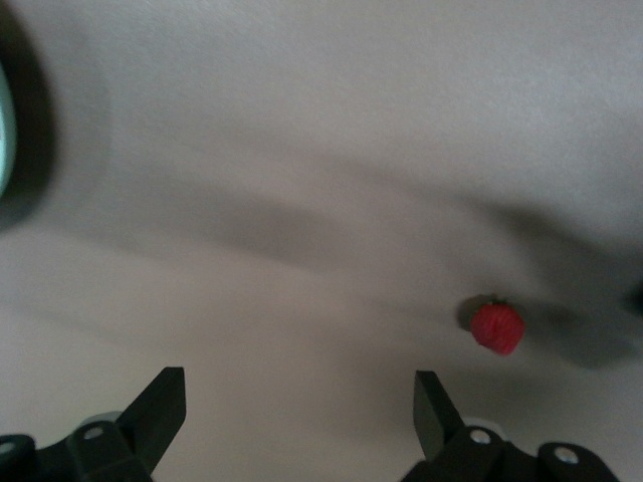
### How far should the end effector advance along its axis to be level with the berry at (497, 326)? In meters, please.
0.082 meters in the pointing direction.

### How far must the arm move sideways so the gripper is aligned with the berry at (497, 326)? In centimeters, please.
Approximately 12.0 centimeters to the right.

